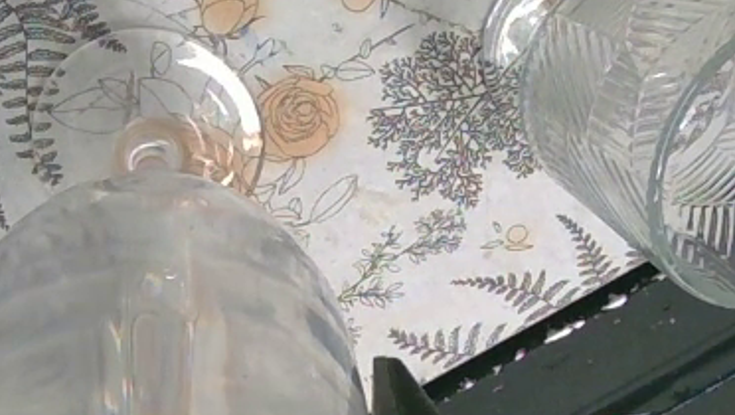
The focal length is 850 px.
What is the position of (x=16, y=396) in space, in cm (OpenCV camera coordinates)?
(-4.7, 2.5, 11.1)

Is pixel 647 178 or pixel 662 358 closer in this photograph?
pixel 647 178

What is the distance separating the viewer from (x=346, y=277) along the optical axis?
0.956 ft

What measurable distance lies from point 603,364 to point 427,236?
97mm

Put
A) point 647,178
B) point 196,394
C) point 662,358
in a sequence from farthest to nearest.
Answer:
1. point 662,358
2. point 647,178
3. point 196,394

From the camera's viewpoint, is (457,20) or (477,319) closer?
(457,20)

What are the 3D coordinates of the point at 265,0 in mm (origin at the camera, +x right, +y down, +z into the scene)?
(-30, -60, 251)

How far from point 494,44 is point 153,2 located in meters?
0.104

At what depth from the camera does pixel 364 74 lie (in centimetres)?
26.6

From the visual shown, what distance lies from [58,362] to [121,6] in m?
0.154

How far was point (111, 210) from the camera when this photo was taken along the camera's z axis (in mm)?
141

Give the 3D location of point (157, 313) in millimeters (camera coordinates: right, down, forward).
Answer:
(-29, 15, 117)

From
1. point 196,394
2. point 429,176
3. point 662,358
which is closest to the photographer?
point 196,394

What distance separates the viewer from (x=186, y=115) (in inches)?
10.16

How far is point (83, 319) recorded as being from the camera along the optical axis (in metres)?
0.118

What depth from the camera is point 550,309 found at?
31.6cm

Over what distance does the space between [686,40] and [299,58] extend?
12.3 cm

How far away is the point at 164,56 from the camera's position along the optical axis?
0.250 meters

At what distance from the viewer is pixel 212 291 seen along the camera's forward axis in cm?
12.5

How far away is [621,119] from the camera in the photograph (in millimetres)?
177

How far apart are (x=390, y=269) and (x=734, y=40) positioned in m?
0.155

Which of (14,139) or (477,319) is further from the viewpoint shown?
(477,319)

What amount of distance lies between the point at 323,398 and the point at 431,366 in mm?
202
